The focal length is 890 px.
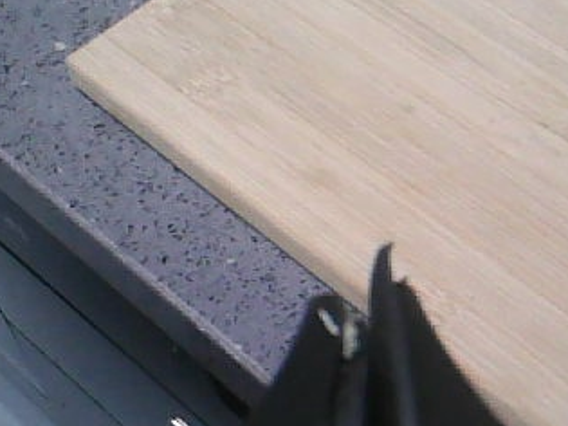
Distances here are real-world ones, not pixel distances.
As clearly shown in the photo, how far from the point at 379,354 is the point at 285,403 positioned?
1.3 cm

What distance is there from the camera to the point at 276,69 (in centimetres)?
37.6

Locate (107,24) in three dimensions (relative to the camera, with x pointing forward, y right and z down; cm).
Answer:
(41.0, -8.1, -8.7)

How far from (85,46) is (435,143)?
15.5cm

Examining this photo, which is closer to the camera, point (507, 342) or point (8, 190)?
point (507, 342)

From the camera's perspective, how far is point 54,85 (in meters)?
0.390

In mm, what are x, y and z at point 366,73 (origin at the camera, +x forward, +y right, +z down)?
(376, 36, -60)

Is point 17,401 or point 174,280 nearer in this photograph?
point 174,280

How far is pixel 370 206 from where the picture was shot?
34.1cm

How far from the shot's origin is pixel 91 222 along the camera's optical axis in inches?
13.97

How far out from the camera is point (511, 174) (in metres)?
0.349

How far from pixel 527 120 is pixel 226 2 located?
144mm

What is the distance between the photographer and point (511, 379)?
30.6 centimetres

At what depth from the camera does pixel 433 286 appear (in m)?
0.324

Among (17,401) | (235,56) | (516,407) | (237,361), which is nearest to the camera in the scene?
(516,407)

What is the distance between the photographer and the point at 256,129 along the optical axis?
0.360m

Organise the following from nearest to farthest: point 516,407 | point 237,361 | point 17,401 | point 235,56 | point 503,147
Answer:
point 516,407 < point 237,361 < point 503,147 < point 235,56 < point 17,401

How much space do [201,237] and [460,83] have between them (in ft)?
0.417

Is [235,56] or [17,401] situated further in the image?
[17,401]

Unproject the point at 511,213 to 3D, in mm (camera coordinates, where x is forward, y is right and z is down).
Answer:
(340, 88, 1)

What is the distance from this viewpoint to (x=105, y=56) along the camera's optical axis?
0.379 m

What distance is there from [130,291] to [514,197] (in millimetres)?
155

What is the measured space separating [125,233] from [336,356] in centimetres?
26.5
